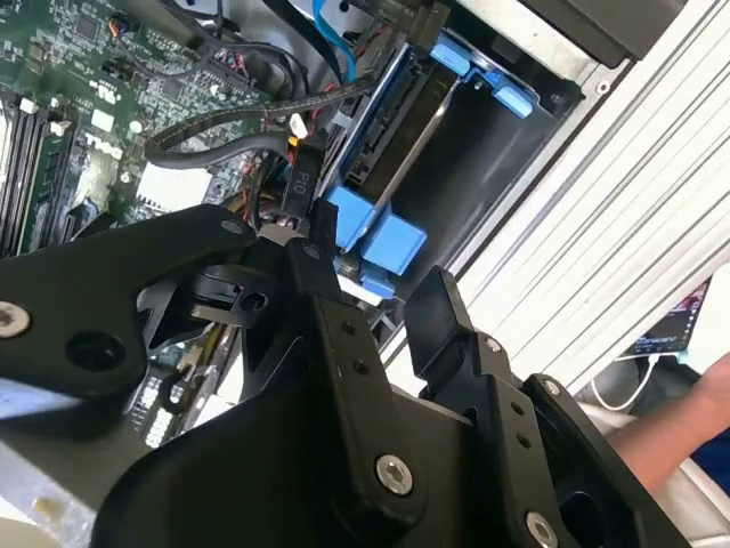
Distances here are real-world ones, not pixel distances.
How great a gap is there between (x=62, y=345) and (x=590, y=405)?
0.752m

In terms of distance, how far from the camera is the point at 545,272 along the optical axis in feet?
1.339

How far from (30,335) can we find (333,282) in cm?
6.3

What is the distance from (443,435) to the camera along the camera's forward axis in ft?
0.299

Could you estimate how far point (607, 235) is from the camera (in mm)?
387

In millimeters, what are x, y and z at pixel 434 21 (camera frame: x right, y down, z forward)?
(22, -79, 141)

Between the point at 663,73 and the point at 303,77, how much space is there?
0.833ft

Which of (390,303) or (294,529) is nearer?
(294,529)

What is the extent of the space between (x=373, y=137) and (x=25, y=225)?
30.0 centimetres

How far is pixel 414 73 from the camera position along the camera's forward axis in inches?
7.12

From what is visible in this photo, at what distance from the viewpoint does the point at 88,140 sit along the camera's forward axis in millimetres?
327

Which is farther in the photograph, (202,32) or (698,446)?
(698,446)

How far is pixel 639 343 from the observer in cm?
57.6

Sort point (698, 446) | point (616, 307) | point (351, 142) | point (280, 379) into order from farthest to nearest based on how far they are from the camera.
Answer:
point (698, 446) > point (616, 307) > point (351, 142) > point (280, 379)

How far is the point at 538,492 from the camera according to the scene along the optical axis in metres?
0.079

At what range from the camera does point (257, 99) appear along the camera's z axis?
0.310 metres

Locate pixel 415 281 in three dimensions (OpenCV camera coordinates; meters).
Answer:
(0.027, 0.005, 0.233)

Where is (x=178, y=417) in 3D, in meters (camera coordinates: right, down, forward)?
(-0.158, 0.124, 0.384)

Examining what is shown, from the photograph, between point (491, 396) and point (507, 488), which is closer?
point (507, 488)

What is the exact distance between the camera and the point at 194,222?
104 mm

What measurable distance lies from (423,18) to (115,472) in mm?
144

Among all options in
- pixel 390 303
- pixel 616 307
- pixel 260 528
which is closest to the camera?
pixel 260 528

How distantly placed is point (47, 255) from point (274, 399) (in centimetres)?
4.6
